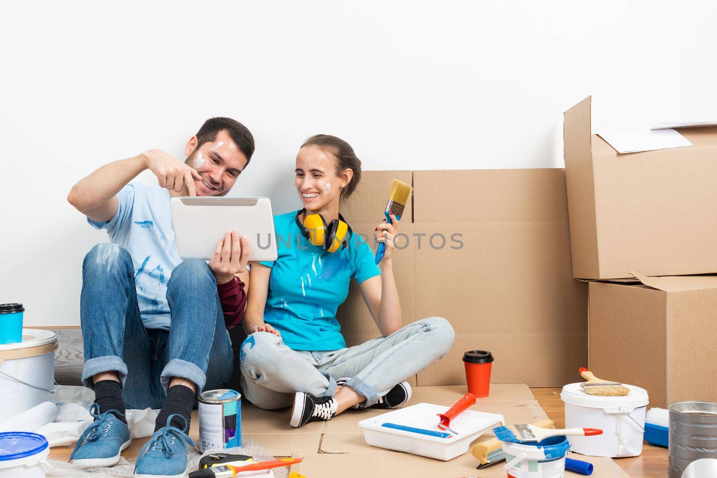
the white paint bucket @ x=607, y=420 width, estimated: 0.19 m
the white paint tray longest visible dimension: 0.34 m
camera depth of the white paint bucket @ x=607, y=420: 1.98 m
the tablet computer depth estimate: 2.11 m
